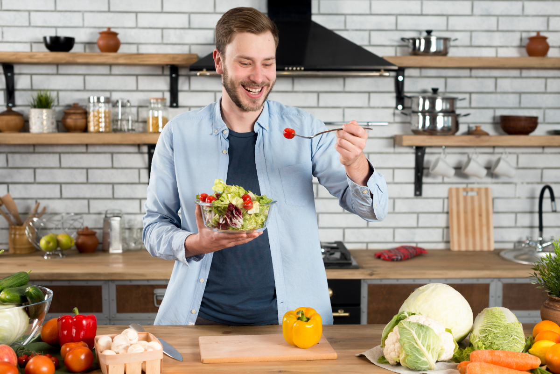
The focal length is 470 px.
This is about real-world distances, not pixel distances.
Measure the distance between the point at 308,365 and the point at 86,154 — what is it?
2485 mm

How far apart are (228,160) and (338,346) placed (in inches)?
30.6

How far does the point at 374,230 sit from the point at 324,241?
1.15ft

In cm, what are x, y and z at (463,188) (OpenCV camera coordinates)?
(127, 1, 328)

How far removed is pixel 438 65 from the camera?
3.00 m

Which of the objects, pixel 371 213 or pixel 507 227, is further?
pixel 507 227

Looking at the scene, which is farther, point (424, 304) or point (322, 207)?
point (322, 207)

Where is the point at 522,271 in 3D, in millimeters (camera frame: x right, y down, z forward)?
(1395, 486, 2723)

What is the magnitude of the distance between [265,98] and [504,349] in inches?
42.0

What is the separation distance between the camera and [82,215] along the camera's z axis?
3.19m

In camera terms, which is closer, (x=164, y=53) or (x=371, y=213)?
(x=371, y=213)

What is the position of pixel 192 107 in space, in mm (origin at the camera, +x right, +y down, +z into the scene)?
(-589, -537, 3186)

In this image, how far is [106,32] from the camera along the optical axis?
9.73ft

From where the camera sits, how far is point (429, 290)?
1353 millimetres

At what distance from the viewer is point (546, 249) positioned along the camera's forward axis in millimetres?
3072

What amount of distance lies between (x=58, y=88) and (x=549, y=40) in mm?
3356

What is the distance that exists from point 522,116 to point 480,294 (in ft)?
3.97

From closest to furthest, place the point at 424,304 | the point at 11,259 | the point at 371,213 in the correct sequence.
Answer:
the point at 424,304 → the point at 371,213 → the point at 11,259

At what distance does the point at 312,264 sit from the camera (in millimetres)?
1763

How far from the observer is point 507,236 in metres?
3.32

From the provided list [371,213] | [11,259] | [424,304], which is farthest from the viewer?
[11,259]

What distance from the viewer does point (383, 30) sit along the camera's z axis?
3.18 metres

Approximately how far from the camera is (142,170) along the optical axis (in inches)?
127
